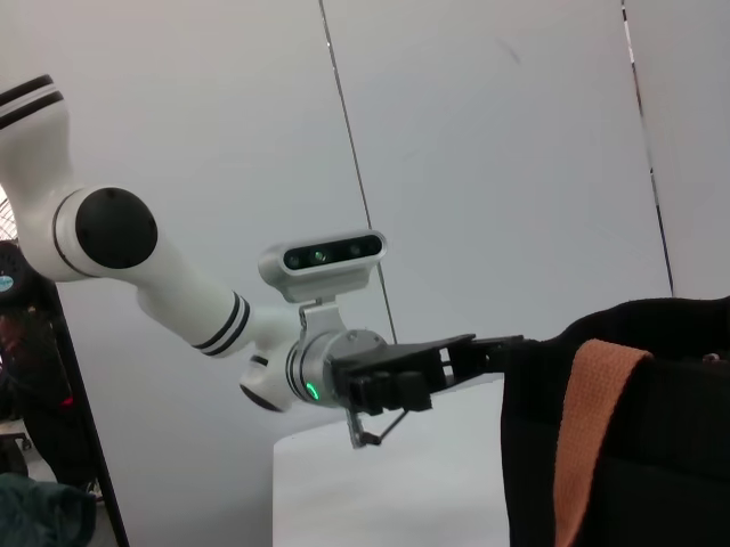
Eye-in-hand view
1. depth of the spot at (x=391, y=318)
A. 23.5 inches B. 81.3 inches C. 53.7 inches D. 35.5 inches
D
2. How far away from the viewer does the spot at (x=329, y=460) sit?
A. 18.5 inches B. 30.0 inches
B
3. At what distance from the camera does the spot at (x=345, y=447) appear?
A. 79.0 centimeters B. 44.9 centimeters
A
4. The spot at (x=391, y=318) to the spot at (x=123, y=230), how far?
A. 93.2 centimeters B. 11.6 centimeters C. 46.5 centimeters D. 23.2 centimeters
C
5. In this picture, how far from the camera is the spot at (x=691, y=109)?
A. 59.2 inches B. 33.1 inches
B
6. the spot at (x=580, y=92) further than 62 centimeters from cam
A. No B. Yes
B
